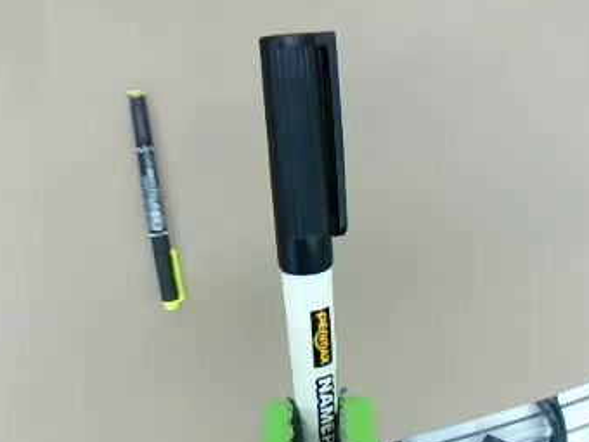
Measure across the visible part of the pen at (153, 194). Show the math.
True size ≈ 13.8 cm
Edge pixels: (133, 91), (176, 309)
Size in the image = √((176 - 133)² + (309 - 91)²) = 222 px
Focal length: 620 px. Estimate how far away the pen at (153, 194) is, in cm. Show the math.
Depth = focal length · true size / size in the image = 620 · 13.8 / 222 = 38.5 cm
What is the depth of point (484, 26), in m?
0.332
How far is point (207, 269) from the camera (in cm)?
39.0
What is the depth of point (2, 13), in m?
0.356
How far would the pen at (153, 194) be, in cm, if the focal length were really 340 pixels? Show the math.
Depth = focal length · true size / size in the image = 340 · 13.8 / 222 = 21.1 cm
